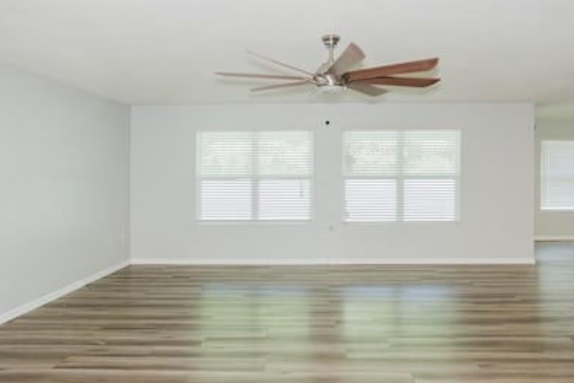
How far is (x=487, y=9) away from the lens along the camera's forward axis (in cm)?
352

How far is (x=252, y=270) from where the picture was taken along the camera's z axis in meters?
7.58

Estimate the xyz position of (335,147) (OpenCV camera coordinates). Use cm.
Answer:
(75, -67, 817)

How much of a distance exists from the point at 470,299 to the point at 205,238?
4262 mm

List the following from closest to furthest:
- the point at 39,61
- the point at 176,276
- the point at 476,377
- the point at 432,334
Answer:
the point at 476,377
the point at 432,334
the point at 39,61
the point at 176,276

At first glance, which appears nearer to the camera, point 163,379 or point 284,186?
point 163,379

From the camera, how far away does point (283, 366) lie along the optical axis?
3616 millimetres

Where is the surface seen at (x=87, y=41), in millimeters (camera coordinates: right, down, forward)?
(-1588, -1195, 4435)

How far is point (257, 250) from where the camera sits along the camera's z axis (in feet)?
27.1

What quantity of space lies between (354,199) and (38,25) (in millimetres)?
5225

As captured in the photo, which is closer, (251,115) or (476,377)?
(476,377)

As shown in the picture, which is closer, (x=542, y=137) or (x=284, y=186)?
(x=284, y=186)

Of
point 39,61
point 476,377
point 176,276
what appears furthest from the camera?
point 176,276

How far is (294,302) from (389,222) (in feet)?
10.1

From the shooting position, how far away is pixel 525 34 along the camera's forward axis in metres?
4.11

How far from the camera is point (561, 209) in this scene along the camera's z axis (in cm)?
1091

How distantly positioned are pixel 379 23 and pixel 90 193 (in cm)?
458

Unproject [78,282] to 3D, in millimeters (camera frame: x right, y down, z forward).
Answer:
(-2512, 1107, 6568)

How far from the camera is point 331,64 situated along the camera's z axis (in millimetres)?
3864

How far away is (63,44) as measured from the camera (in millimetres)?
4514

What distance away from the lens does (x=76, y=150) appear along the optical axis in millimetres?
6537

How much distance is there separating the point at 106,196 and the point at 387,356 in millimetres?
4999

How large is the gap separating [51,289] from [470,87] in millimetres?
5419
